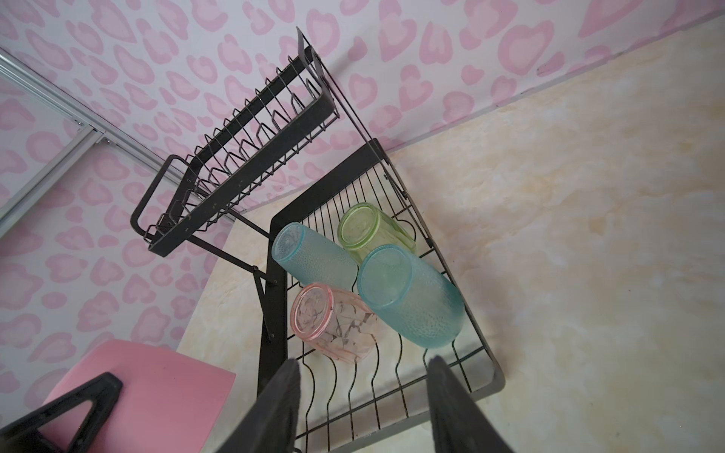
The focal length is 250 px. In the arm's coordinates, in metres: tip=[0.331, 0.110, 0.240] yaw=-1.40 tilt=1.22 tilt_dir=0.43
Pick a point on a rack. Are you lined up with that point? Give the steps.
Rack: at (363, 401)
Where the gripper would land, going straight down: (496, 419)
Gap right in the picture ≈ -0.138 m
Gap up in the picture ≈ 0.018 m
Picture right, in the arm's axes = (cos(yaw), sin(yaw)) = (cos(-1.40), sin(-1.40)) = (0.170, -0.985)
Picture up, in the arm's axes = (-sin(yaw), cos(yaw)) = (0.985, 0.170)
Move = gap right * picture right + gap up * picture up = -0.138 * (0.170, -0.985) + 0.018 * (0.985, 0.170) = (-0.006, 0.139) m
Target = tip + move = (0.331, 0.110) + (-0.006, 0.139) = (0.325, 0.249) m
Distance to move = sqrt((-0.006)^2 + 0.139^2) = 0.139 m
Lined up (within 0.02 m)? 0.139 >= 0.02, so no
